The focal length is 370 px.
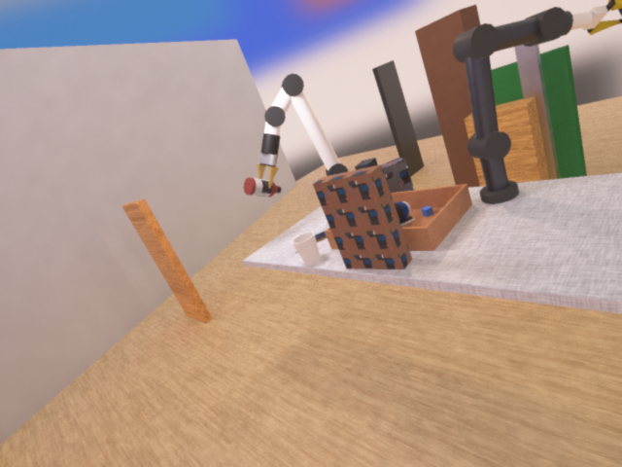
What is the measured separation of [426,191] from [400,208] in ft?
0.456

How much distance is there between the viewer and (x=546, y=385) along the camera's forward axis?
4.491 feet

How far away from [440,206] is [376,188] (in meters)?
0.464

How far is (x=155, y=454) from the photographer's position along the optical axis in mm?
1821

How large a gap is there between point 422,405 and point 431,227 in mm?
859

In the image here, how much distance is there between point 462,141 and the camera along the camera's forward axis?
268.3cm

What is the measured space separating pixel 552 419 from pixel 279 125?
4.682 feet

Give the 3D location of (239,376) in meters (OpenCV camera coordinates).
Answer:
(-0.416, 0.830, 2.141)

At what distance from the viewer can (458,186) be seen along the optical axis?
47.74 inches

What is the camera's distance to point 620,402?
121.8cm

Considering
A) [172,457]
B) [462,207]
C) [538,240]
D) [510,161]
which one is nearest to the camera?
[538,240]

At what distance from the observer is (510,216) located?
1.053 metres

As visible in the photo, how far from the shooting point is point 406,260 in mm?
1021

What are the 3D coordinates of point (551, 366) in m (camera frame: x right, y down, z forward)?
(0.938, 0.517, 1.433)

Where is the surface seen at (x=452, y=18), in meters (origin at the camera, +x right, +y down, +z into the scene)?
(0.898, -1.360, 2.333)

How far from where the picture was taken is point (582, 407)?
1251mm

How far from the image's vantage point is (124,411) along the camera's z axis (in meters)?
2.264

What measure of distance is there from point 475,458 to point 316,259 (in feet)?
2.801

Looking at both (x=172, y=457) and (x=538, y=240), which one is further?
(x=172, y=457)

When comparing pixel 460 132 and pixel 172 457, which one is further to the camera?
pixel 460 132

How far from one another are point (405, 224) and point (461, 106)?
67.13 inches

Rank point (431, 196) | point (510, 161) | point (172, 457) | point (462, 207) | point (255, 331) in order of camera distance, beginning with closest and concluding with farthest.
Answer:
point (462, 207)
point (431, 196)
point (172, 457)
point (510, 161)
point (255, 331)
